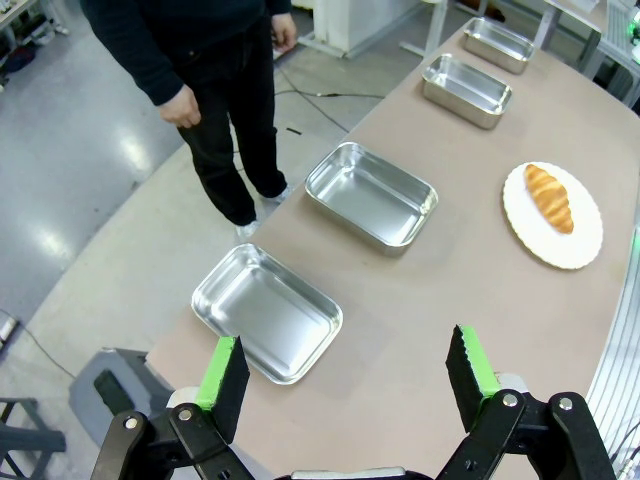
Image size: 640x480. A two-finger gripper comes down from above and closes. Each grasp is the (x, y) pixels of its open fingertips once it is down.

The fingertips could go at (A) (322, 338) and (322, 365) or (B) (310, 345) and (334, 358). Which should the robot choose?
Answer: B

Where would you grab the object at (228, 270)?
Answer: [[279, 291], [300, 267]]

